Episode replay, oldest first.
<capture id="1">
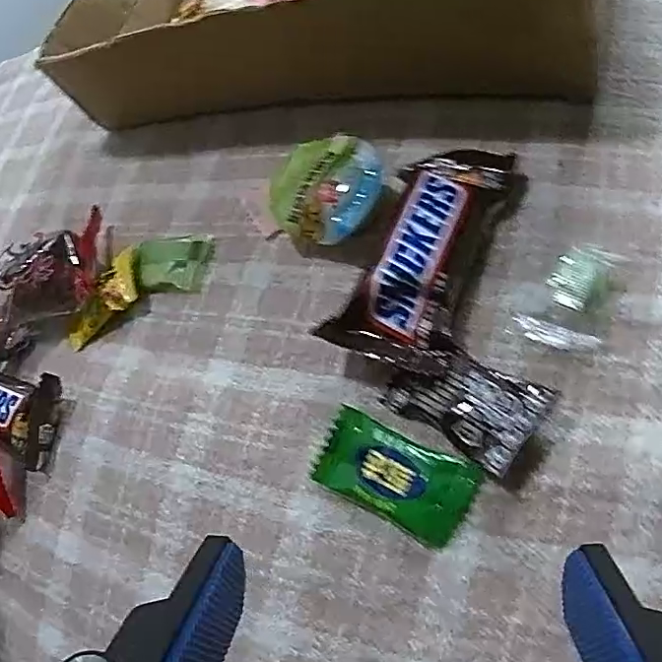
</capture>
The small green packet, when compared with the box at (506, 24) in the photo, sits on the left.
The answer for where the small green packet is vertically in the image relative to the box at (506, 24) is down.
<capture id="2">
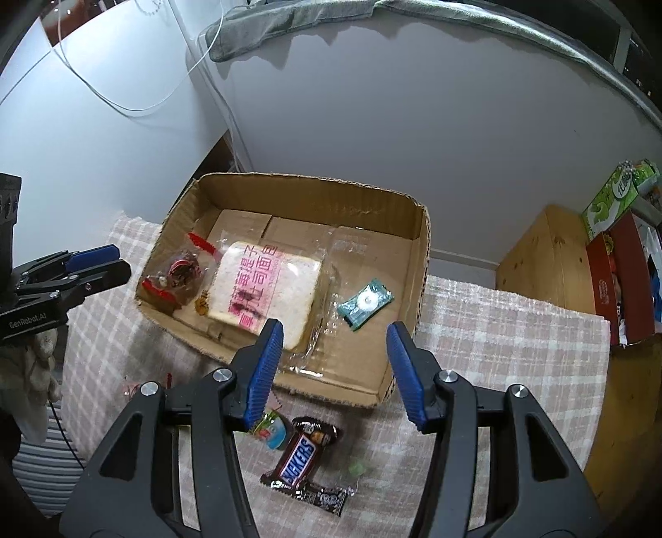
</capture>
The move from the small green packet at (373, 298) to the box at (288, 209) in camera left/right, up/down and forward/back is 0.084 m to the left, 0.088 m up and 0.049 m forward.
